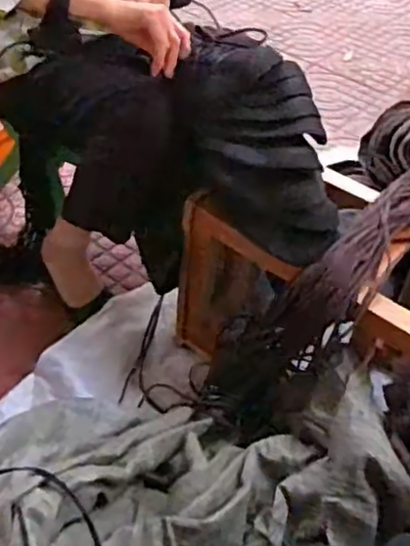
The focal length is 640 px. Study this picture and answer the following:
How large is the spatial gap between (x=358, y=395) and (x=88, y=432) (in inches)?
14.39

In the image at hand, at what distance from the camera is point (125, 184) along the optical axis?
3.318ft

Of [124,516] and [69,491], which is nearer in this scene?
[69,491]

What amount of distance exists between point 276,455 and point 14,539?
0.350 meters

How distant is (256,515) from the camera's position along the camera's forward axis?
82.6 cm

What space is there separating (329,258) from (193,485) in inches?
12.51

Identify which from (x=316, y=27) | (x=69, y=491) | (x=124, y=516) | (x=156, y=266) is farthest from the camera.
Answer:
(x=316, y=27)

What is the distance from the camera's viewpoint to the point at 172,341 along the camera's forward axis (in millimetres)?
1145

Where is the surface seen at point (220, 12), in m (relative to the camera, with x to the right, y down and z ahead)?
(0.053, -0.876, 2.038)

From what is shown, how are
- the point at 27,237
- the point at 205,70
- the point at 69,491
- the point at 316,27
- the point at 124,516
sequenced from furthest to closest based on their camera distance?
1. the point at 316,27
2. the point at 27,237
3. the point at 205,70
4. the point at 124,516
5. the point at 69,491

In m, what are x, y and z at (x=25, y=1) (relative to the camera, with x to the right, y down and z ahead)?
(-0.223, -0.337, 0.751)

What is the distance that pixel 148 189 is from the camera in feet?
3.266

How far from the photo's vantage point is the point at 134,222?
1032mm

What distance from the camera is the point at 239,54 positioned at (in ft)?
2.756

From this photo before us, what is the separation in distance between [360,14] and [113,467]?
183.5cm

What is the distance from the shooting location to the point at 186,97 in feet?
2.939

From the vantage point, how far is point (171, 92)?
902mm

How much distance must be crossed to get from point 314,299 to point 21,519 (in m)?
0.412

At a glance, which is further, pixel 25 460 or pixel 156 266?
pixel 156 266

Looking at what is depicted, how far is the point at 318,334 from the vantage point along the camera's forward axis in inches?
32.57

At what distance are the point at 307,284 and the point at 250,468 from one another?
0.766ft

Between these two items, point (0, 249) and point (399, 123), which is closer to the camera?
point (399, 123)

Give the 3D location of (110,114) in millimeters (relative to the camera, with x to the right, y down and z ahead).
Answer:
(-148, -247, 970)
